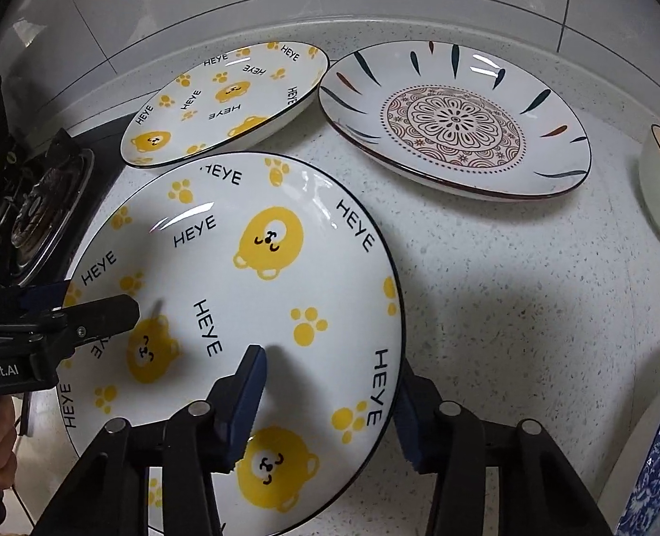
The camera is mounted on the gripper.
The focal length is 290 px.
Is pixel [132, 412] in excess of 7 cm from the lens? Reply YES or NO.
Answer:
YES
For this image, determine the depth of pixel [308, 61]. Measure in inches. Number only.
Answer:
8.8
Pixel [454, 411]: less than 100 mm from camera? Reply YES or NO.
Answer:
YES
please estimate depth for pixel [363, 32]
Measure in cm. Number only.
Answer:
22.5
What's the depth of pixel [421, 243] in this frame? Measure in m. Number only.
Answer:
0.143
